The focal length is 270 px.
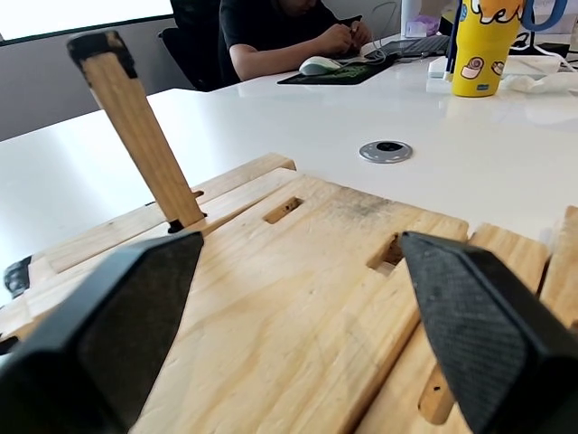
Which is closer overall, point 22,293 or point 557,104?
point 22,293

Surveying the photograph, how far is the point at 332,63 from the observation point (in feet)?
2.464

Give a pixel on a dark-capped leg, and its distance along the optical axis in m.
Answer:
(136, 136), 0.167 m

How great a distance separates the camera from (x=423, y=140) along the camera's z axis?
33.1cm

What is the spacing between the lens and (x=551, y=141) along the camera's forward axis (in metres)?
0.290

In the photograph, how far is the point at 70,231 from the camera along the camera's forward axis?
0.862 ft

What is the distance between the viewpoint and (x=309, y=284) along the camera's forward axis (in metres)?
0.143

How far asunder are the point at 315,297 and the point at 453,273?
77mm

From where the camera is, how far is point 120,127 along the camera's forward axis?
16.2 cm

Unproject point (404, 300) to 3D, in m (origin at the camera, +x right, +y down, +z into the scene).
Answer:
(0.052, 0.033, 0.127)

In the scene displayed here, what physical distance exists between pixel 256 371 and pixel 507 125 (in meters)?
0.406

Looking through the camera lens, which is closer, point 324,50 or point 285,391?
point 285,391

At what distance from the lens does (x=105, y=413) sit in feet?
0.182

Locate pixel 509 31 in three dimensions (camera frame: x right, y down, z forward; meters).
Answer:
(0.309, -0.283, 0.382)

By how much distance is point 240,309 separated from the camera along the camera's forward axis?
0.447ft

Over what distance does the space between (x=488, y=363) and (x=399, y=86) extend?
0.618m

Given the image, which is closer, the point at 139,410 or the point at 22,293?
the point at 139,410
